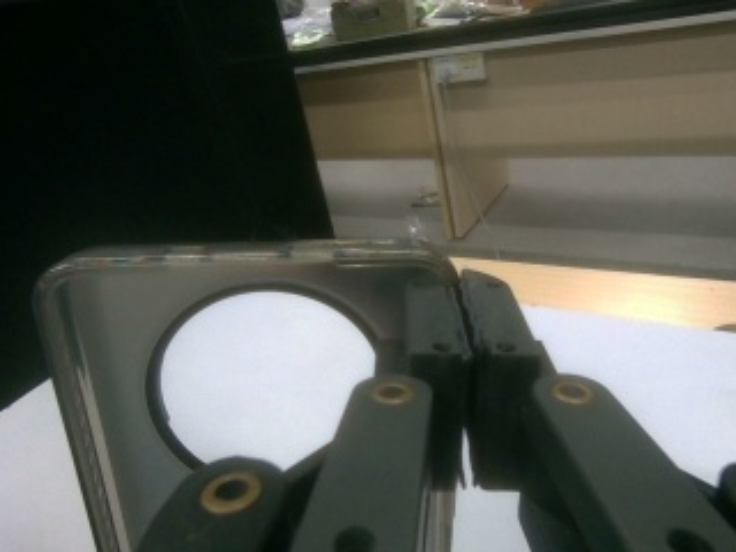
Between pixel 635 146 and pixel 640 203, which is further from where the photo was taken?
pixel 640 203

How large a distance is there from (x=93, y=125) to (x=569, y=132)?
129.6cm

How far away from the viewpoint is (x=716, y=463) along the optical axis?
24.9 cm

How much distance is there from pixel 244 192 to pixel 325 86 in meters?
0.581

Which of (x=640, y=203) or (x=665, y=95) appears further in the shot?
(x=640, y=203)

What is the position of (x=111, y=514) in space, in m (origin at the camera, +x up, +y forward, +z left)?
(-0.071, 0.154, 0.076)

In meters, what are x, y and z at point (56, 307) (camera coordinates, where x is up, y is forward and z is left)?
(-0.008, 0.128, 0.076)

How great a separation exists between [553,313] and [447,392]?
0.341 metres

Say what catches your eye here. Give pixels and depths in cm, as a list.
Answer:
- case (116,369): 13.8 cm

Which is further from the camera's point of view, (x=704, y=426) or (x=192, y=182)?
(x=192, y=182)

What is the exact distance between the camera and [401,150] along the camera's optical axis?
1.856 meters

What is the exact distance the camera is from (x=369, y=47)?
1.169 metres

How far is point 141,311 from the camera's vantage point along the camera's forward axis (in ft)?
0.435

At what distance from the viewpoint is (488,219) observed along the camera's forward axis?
2.006 metres

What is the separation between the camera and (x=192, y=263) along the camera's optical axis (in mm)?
125

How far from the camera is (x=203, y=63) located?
137.1cm

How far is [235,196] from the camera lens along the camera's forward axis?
155.2 centimetres

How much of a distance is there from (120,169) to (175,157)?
0.179 m
